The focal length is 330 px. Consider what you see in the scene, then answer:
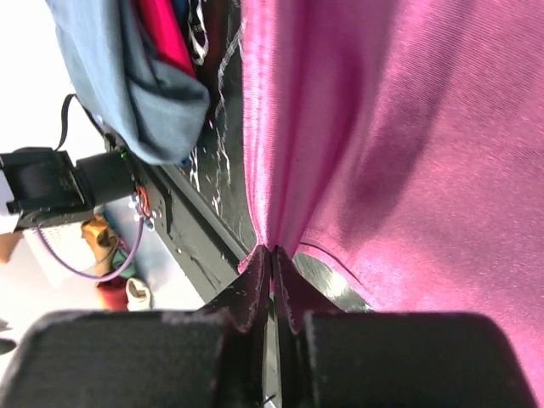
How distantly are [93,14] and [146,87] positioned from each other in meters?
0.05

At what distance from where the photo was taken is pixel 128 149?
42.6 centimetres

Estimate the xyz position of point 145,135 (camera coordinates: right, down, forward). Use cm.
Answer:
(-9.7, -5.4, 24.7)

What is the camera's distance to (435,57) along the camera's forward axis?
10.8 centimetres

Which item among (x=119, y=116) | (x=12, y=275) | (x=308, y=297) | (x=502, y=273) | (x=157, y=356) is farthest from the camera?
(x=12, y=275)

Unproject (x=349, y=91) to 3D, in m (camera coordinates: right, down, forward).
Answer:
(0.030, -0.047, 0.136)

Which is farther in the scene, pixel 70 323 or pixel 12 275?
pixel 12 275

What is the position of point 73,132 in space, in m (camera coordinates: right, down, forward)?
(-0.432, -0.161, 0.705)

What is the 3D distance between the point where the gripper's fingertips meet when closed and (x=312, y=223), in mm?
43

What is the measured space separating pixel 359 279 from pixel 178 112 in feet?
0.53

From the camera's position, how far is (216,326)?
0.114 ft

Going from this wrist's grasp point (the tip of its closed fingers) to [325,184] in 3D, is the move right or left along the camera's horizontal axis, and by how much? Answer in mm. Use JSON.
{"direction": "right", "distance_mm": 26}

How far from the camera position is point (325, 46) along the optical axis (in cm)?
12.8

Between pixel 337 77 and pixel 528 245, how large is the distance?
0.09m

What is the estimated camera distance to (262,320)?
0.07 meters

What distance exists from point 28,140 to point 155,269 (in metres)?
0.37

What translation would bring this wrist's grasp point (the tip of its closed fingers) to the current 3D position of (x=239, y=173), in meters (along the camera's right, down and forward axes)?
(-0.025, -0.045, 0.100)

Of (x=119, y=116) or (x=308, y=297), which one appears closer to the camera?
(x=308, y=297)

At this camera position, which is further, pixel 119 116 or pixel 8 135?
pixel 8 135

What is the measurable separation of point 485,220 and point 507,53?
5.4 cm

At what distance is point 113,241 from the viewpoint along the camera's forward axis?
724 millimetres

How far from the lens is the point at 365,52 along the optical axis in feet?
0.41

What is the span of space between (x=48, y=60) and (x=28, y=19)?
67 mm

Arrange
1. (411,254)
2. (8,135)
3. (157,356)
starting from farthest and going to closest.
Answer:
(8,135), (411,254), (157,356)

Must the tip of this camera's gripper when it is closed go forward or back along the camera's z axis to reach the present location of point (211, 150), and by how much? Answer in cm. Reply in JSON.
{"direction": "forward", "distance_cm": 12.1}

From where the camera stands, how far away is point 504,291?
0.399 ft

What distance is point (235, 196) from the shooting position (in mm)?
266
